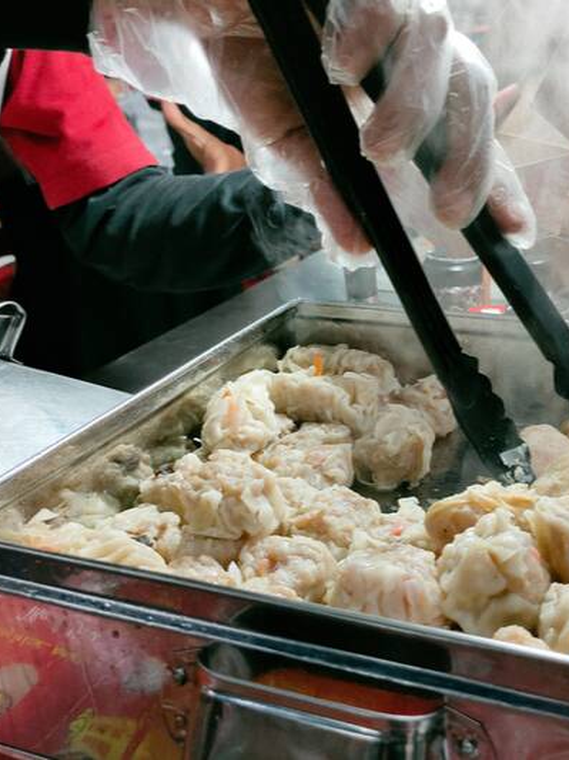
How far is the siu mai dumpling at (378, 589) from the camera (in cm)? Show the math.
Opposite edges: (326, 594), (443, 616)
Actual size ≈ 5.1 cm
Size in pixels = sqrt((443 - 326)^2 + (616 - 594)^2) = 119 px
Focal length ≈ 980 px
Distance from the camera = focal length * actual size / size in pixels = 980 * 5.1 / 119 = 42.0 cm
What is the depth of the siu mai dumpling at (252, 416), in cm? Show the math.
Opposite edges: (202, 423), (293, 423)
Actual size ≈ 5.3 cm
Size in pixels = 293 - 202 = 91 px
Distance from the camera = focal length * actual size / size in pixels = 980 * 5.3 / 91 = 57.1 cm
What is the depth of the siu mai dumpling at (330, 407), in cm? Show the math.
Opposite edges: (269, 384), (377, 408)
Actual size ≈ 6.8 cm
Size in pixels = sqrt((377 - 269)^2 + (408 - 384)^2) = 111 px
Distance from the camera = focal length * actual size / size in pixels = 980 * 6.8 / 111 = 60.0 cm
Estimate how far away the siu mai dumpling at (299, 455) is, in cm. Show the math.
Opposite edges: (256, 458), (353, 458)
Actual size ≈ 5.6 cm
Size in pixels = 353 - 256 = 97 px
Distance from the camera = focal length * actual size / size in pixels = 980 * 5.6 / 97 = 56.6 cm
